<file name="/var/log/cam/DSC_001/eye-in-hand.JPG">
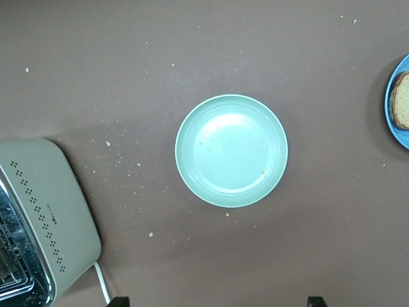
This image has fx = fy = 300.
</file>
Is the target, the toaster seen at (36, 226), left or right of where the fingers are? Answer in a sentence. The toaster seen at (36, 226) is positioned to the gripper's left.
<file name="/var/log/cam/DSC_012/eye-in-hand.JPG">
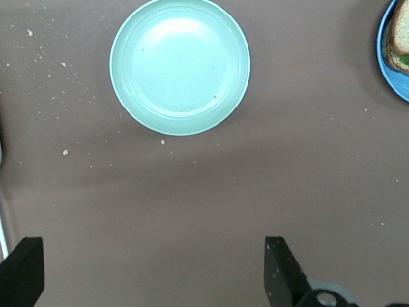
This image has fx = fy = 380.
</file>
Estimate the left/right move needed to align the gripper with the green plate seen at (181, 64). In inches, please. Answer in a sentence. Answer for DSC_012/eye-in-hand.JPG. The lateral shift required before the jaws line up with the green plate seen at (181, 64) is 0.5 inches to the right.
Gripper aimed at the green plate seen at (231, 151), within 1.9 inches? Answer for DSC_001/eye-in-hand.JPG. No.
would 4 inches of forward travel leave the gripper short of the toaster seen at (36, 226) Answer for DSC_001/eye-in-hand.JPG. Yes.
